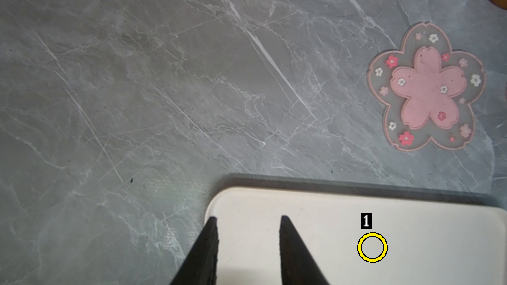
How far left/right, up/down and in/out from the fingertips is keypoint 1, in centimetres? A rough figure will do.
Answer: 15 cm to the right, then 16 cm down, then 9 cm forward
